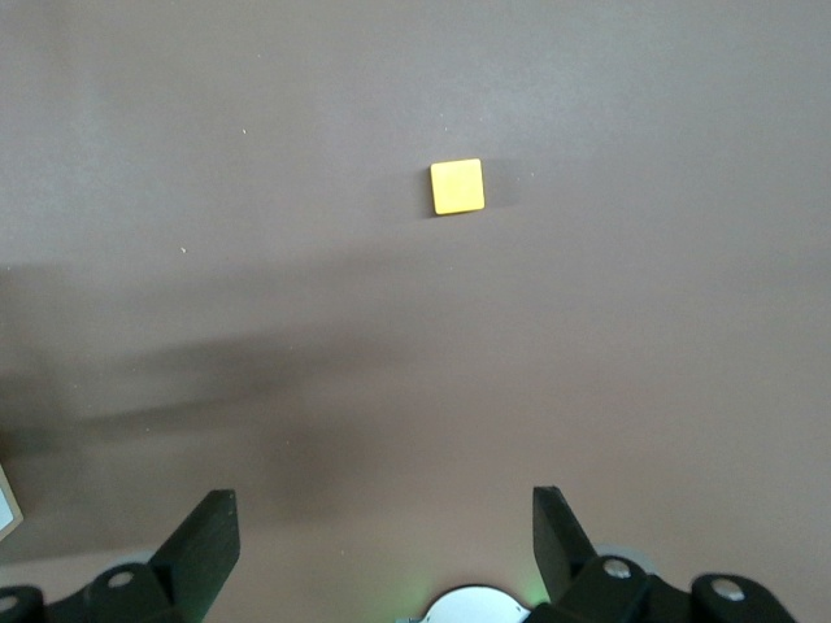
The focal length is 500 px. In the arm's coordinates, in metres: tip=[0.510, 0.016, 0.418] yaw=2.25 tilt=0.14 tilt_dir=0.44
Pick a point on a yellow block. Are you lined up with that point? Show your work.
Yellow block: at (457, 181)
Going straight down, the gripper lands at: (417, 272)
Gap right in the picture ≈ 0.043 m
Gap up in the picture ≈ 0.101 m
Picture right, in the arm's axes = (cos(yaw), sin(yaw)) = (cos(2.25), sin(2.25)) = (-0.628, 0.778)
Picture up, in the arm's axes = (-sin(yaw), cos(yaw)) = (-0.778, -0.628)
Move = gap right × picture right + gap up × picture up = 0.043 × (-0.628, 0.778) + 0.101 × (-0.778, -0.628) = (-0.106, -0.030) m
New position = tip + move = (0.510, 0.016) + (-0.106, -0.030) = (0.404, -0.014) m
Length of the move = √((-0.106)² + (-0.030)²) = 0.110 m
Lined up (within 0.02 m)? 0.110 ≥ 0.02, so no
